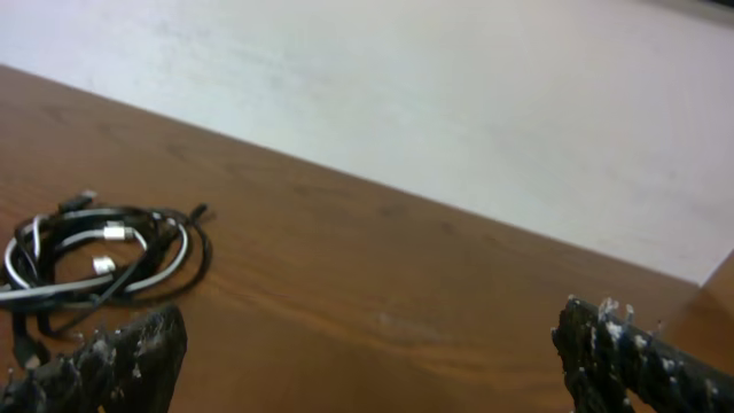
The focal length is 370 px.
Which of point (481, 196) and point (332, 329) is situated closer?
point (332, 329)

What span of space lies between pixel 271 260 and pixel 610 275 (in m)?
0.512

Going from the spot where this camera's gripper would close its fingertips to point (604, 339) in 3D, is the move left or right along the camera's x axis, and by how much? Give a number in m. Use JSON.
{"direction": "right", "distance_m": 0.050}

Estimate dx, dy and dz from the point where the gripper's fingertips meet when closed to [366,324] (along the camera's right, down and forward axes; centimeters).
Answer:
(0.3, 7.9, 26.0)

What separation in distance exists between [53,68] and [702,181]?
1.079 metres

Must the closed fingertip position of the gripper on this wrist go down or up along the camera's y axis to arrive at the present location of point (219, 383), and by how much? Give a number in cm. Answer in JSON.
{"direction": "down", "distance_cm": 9.5}

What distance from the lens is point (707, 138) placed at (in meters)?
0.532

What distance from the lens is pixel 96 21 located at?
59.6cm

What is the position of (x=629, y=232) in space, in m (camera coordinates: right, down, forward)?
(0.439, 0.046, 0.610)

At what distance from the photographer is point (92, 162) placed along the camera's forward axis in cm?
46.7

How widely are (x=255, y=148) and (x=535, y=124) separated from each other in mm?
448

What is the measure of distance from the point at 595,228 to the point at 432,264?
1.103ft

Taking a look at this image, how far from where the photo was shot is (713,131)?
52.7cm

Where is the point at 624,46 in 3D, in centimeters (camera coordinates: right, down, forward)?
(35.4, -21.5, 50.0)

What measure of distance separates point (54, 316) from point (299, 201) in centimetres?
29.4

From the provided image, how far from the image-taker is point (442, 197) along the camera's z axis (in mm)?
636

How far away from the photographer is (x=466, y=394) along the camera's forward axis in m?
0.314

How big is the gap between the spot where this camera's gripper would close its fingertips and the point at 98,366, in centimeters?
5.6

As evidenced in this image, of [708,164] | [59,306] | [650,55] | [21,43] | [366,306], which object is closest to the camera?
[59,306]

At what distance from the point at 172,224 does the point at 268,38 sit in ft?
1.096

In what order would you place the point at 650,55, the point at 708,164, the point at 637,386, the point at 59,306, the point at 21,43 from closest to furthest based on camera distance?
the point at 637,386 < the point at 59,306 < the point at 650,55 < the point at 708,164 < the point at 21,43

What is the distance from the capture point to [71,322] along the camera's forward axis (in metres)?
0.276

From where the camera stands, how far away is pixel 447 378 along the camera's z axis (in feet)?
1.065

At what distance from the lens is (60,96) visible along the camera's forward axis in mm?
601

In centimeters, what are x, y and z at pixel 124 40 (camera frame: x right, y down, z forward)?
(-39.1, -26.8, 60.3)

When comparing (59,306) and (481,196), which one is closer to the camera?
(59,306)

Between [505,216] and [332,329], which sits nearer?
[332,329]
